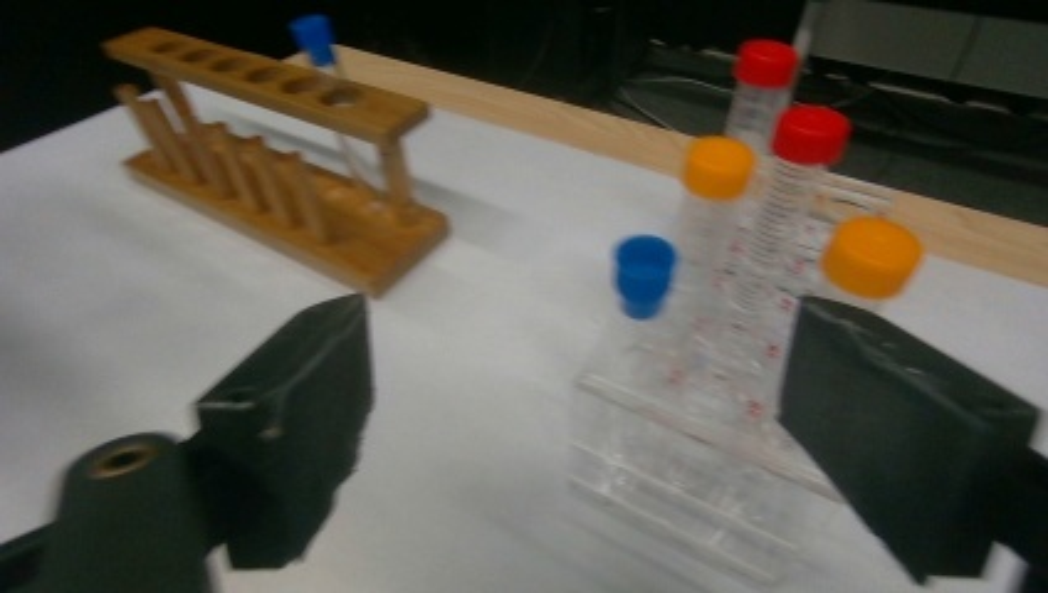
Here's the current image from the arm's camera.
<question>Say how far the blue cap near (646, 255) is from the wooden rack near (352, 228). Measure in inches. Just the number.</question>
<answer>9</answer>
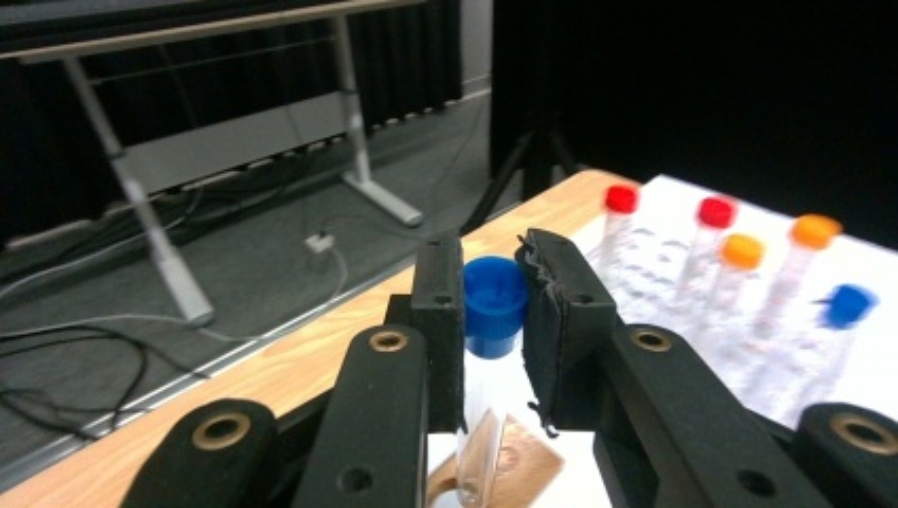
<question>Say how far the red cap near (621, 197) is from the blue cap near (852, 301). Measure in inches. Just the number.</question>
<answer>5</answer>
